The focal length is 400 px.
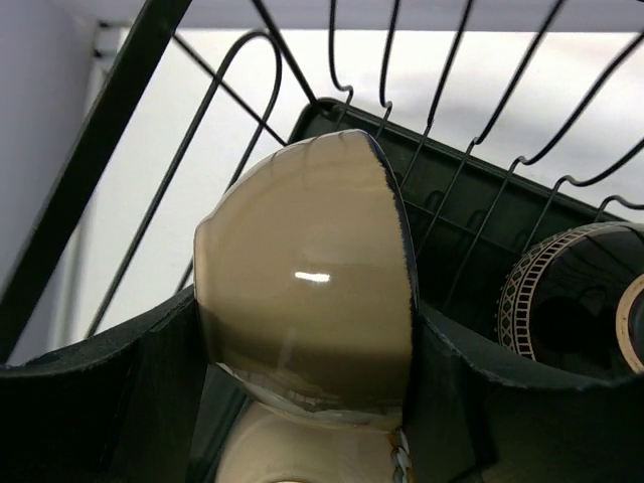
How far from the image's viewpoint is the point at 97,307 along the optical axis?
323mm

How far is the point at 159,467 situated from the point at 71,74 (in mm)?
402

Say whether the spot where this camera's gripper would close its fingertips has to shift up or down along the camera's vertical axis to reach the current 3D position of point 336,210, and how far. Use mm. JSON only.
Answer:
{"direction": "up", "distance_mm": 26}

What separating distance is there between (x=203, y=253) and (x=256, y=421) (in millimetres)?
133

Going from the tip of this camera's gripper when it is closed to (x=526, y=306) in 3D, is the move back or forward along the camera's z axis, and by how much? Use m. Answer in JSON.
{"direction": "forward", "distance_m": 0.034}

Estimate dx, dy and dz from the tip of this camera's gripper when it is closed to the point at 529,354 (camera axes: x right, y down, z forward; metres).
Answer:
(0.101, 0.033, 0.028)

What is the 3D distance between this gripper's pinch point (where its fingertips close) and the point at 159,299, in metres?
0.190

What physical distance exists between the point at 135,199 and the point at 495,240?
278 mm

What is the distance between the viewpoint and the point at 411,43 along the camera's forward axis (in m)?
0.295

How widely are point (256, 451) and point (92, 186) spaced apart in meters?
0.140

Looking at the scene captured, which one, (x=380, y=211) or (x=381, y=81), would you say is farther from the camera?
(x=381, y=81)

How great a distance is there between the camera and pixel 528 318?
18.1cm

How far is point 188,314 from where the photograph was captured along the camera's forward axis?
4.34 inches

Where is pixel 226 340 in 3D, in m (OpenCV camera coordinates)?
(-0.026, 0.027, 0.108)

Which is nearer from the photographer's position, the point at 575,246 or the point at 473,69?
the point at 575,246

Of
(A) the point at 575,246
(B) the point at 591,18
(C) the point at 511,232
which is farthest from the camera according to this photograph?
(B) the point at 591,18

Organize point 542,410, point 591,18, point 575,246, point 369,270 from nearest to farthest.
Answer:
point 542,410 → point 369,270 → point 575,246 → point 591,18

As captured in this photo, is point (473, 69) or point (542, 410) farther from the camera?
point (473, 69)

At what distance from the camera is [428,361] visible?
0.099 metres

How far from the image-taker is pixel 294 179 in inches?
4.40

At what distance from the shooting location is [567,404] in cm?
4.6

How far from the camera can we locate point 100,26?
37.5 centimetres

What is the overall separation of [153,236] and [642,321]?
0.992ft

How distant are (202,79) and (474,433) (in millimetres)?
329

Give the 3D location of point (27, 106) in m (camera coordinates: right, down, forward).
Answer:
(-0.251, -0.118, 0.334)

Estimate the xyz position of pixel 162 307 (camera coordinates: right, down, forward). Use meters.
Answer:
(-0.045, 0.018, 0.111)

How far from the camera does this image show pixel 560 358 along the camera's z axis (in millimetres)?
165
